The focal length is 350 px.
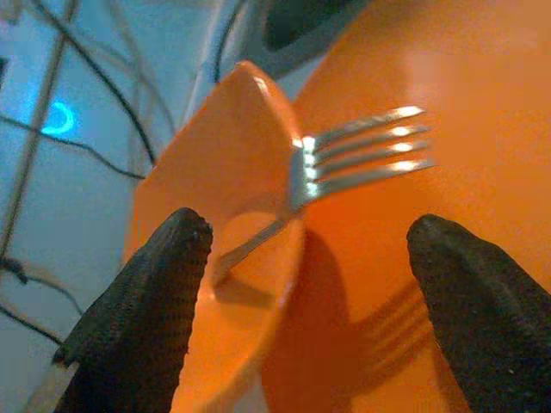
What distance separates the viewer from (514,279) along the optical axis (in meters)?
0.07

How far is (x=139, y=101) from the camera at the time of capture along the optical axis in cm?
44.8

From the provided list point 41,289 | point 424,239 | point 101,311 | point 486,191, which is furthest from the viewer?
point 41,289

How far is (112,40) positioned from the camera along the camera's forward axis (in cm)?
42.4

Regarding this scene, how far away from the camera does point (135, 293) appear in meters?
0.07

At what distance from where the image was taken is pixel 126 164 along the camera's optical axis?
1.430 ft

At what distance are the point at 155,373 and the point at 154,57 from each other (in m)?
0.47

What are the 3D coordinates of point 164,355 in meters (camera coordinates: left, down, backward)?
(0.023, 0.029, -0.072)

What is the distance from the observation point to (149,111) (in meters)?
0.46

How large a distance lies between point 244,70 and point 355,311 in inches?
5.05

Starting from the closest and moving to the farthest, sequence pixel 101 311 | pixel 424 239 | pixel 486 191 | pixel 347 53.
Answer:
pixel 101 311 < pixel 424 239 < pixel 486 191 < pixel 347 53

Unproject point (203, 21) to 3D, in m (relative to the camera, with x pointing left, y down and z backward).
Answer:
(0.099, -0.269, -0.479)

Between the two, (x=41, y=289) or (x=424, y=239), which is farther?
(x=41, y=289)

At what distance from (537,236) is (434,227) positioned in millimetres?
39

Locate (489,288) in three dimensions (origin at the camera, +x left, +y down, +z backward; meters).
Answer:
(-0.042, 0.015, -0.067)

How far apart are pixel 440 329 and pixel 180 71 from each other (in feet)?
1.57

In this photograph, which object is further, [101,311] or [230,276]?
[230,276]

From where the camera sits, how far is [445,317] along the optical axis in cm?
8.2

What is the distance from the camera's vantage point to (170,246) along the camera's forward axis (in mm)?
80

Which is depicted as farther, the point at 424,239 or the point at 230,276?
the point at 230,276

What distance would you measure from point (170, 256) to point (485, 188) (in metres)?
0.10

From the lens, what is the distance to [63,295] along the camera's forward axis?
435 millimetres

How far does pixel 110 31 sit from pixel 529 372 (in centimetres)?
50.5
